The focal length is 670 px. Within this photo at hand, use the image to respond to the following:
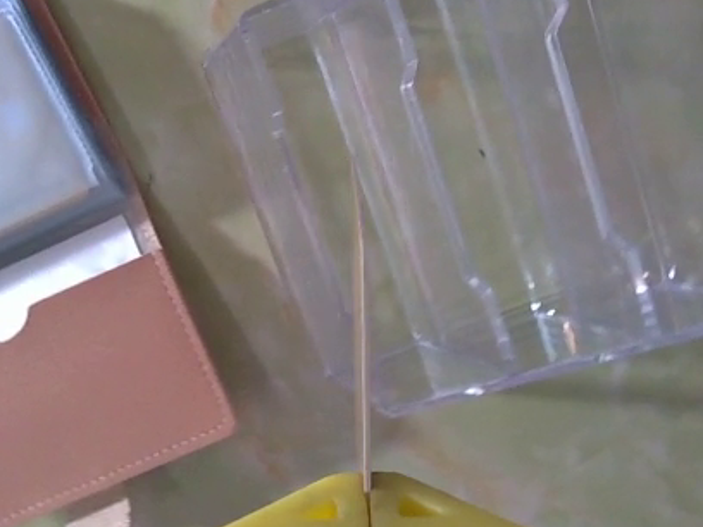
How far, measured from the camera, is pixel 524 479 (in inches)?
8.81

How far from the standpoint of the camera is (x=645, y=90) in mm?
199

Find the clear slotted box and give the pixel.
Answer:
[628,140]

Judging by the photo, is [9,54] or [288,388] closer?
[9,54]

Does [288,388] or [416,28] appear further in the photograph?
[288,388]

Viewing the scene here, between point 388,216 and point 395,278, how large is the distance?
19 mm

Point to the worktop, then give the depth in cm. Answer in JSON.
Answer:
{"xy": [696, 519], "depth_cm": 22.9}

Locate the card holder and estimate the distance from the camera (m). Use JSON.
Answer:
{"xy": [24, 415], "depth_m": 0.197}

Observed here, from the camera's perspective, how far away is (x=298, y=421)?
0.217 m

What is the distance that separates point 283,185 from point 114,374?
74 mm

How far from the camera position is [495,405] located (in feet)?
0.716

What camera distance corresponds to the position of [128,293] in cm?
19.5

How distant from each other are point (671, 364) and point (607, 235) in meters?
0.049

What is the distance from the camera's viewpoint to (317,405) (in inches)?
8.52

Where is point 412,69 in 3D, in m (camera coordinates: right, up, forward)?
(0.018, 0.057, 0.195)

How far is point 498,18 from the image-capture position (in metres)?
0.193

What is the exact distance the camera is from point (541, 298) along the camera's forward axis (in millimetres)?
209

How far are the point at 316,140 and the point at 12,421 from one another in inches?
4.77

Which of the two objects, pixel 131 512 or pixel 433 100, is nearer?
pixel 433 100

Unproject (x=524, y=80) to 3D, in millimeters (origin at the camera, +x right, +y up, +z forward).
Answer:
(51, 54, 196)

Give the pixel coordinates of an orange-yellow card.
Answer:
(360, 329)
